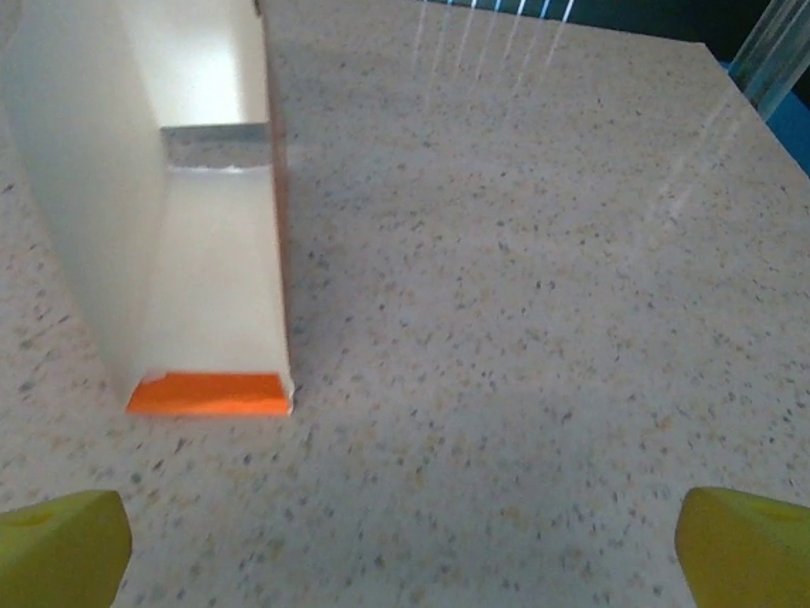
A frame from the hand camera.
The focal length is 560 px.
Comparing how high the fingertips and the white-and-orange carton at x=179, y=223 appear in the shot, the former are lower.
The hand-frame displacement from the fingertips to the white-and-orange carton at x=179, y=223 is 92 mm to the left, 3 mm up and 158 mm forward.
